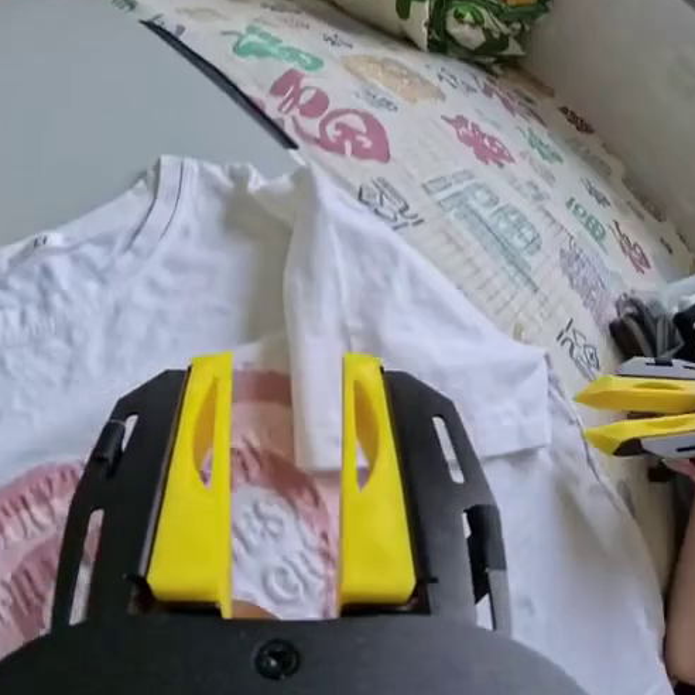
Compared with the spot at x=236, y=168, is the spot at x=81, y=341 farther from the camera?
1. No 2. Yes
1
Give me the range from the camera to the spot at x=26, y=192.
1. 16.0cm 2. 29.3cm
2
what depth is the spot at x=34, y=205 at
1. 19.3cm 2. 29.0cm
2
